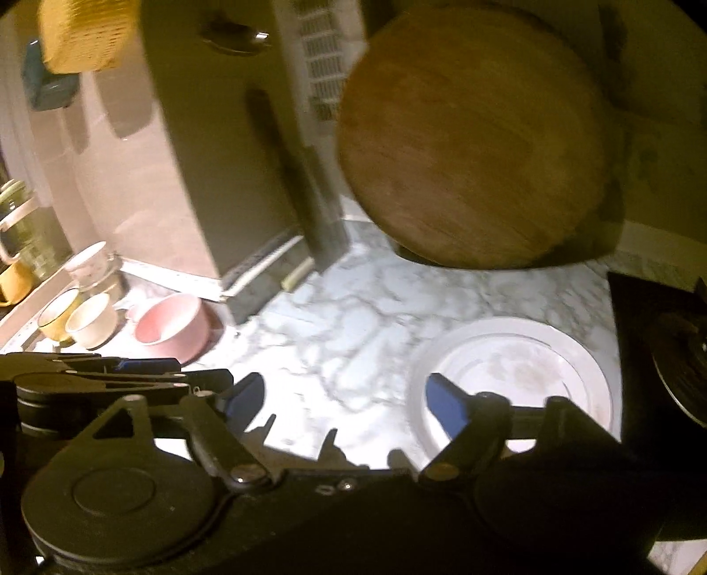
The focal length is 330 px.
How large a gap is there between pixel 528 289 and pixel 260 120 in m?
0.452

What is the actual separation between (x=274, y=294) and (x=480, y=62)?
0.437 meters

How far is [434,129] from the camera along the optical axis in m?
0.355

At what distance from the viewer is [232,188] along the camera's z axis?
1.345 feet

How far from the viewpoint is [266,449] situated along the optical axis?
299mm

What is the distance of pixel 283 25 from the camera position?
1.237ft

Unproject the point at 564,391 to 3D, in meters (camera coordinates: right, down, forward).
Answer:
(0.219, 0.092, 0.269)

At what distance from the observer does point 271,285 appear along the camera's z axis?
1.631 ft

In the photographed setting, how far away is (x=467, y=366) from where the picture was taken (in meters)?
0.320

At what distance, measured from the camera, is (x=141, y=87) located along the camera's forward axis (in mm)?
270

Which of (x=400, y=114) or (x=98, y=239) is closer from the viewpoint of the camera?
(x=400, y=114)

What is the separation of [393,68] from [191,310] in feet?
1.426

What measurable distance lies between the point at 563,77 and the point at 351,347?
43.0 cm

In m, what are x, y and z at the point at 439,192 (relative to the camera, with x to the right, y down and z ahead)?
(0.124, -0.143, 0.411)

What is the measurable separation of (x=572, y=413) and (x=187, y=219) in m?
0.430

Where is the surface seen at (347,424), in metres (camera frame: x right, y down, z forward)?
(0.002, 0.124, 0.312)

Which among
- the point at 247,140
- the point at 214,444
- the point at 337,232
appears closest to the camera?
the point at 214,444

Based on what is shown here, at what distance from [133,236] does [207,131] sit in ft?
0.942

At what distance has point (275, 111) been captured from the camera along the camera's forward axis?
1.402 ft

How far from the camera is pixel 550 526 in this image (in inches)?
1.44

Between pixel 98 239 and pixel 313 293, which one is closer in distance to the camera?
pixel 313 293

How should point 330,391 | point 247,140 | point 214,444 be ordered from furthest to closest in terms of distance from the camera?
1. point 247,140
2. point 330,391
3. point 214,444
